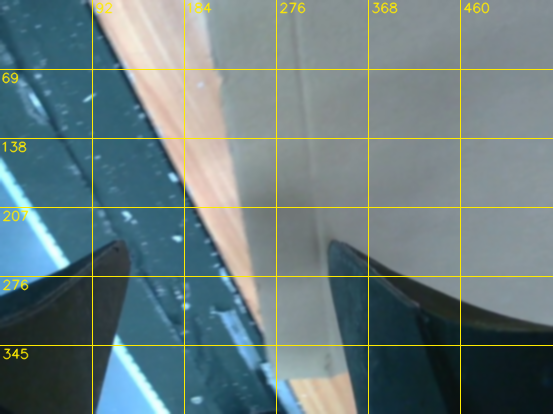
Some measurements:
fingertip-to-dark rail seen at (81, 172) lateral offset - 3.7 in left
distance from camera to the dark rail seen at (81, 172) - 9.9 in
